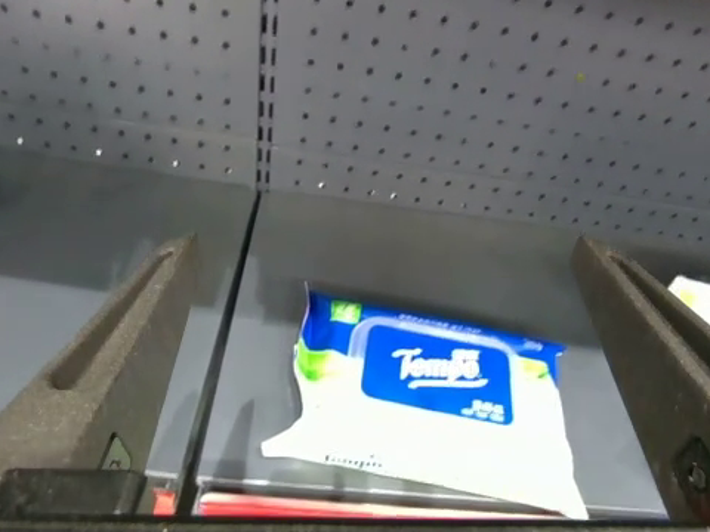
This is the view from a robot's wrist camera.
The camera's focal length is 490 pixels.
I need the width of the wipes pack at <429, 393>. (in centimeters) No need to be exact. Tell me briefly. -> The wipes pack at <429, 393> has a width of 11cm.
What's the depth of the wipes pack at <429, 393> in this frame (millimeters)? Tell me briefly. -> Measured from the camera, the wipes pack at <429, 393> is 298mm away.
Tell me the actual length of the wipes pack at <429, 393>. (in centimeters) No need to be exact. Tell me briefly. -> The overall length of the wipes pack at <429, 393> works out to 18cm.
